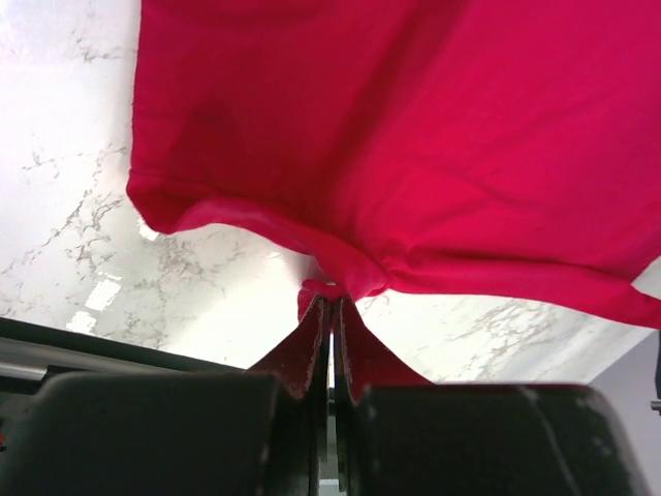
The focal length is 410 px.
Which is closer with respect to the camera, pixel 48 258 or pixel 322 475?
pixel 322 475

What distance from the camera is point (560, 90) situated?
272mm

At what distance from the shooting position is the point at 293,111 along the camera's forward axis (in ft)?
0.689

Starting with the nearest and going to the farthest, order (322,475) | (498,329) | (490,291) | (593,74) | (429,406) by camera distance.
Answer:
(429,406) < (322,475) < (593,74) < (490,291) < (498,329)

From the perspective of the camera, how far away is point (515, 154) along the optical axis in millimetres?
291

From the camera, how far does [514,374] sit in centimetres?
56.3

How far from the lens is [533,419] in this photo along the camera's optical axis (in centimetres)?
3.1

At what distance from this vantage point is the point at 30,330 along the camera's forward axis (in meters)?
0.234

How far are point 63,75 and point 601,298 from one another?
1.685 feet

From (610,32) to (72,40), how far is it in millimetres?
304

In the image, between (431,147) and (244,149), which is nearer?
(244,149)

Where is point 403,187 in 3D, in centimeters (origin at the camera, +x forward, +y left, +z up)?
(26.9, -4.4, 4.1)

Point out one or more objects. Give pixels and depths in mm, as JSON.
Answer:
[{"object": "cloth", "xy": [413, 134], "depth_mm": 244}]

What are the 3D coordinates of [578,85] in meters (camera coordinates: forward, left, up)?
(0.275, -0.167, 0.113)

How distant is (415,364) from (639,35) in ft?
1.097

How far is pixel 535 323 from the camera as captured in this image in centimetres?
48.8

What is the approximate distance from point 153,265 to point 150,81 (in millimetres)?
106

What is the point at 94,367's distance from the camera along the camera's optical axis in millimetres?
267
